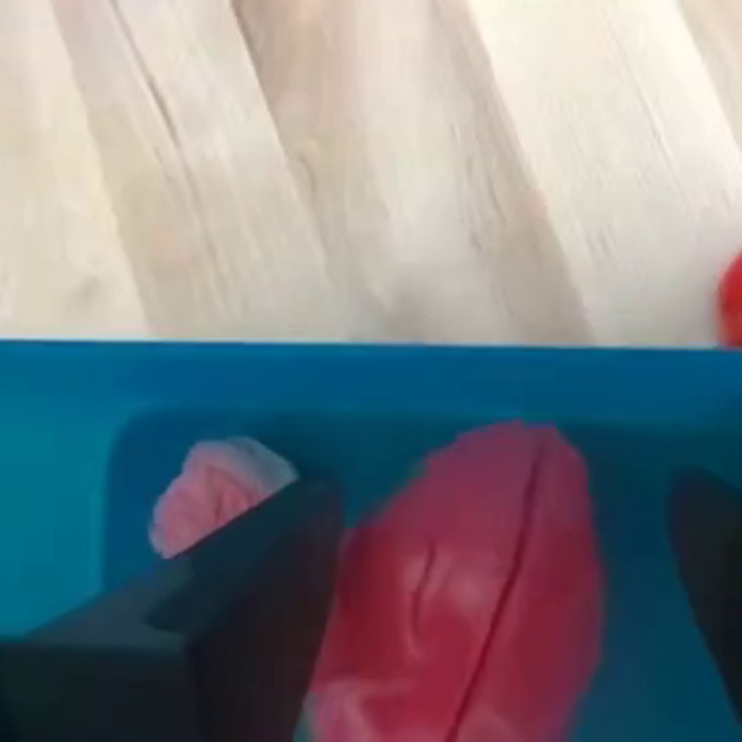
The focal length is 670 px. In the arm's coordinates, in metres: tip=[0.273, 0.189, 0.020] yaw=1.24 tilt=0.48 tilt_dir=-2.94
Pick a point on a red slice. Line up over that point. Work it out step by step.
Red slice: at (460, 656)
Where the gripper would land: (516, 487)
Gap right in the image ~ -0.007 m
Gap up in the image ~ -0.025 m
Image right, in the arm's axes = (cos(yaw), sin(yaw)) = (cos(1.24), sin(1.24)) = (0.325, 0.946)
Image up, in the arm's axes = (-sin(yaw), cos(yaw)) = (-0.946, 0.325)
Move = gap right * image right + gap up * image up = -0.007 * (0.325, 0.946) + (-0.025) * (-0.946, 0.325) = (0.021, -0.015) m
Target = tip + move = (0.273, 0.189) + (0.021, -0.015) = (0.294, 0.174) m
Length of the move = sqrt(0.021**2 + (-0.015)**2) = 0.026 m
Lined up before the move (within 0.02 m)? 0.026 >= 0.02, so no
